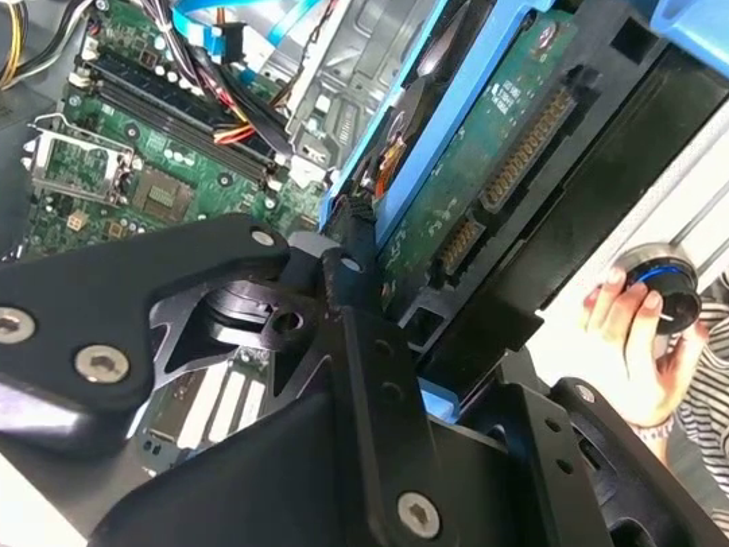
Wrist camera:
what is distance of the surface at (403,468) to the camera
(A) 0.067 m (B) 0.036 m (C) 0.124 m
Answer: (A)
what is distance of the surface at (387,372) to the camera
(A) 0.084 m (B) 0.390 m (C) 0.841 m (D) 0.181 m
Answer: (A)
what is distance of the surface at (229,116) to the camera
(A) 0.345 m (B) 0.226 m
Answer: (A)
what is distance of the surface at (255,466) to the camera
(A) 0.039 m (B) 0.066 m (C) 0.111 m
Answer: (B)
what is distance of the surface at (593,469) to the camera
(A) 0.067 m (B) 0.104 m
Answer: (B)
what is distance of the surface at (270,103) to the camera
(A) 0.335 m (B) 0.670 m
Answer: (A)
